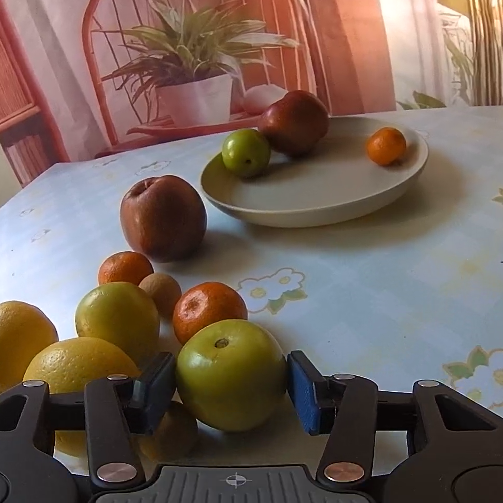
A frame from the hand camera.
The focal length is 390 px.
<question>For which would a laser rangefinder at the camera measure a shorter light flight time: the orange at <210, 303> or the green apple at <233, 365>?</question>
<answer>the green apple</answer>
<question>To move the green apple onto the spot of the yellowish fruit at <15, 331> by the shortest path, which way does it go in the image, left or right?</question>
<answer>left</answer>
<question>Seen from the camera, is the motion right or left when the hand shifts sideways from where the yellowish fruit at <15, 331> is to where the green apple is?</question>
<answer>right</answer>
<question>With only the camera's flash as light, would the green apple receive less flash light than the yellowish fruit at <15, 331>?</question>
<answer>no</answer>
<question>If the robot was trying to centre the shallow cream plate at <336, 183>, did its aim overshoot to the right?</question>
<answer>no</answer>
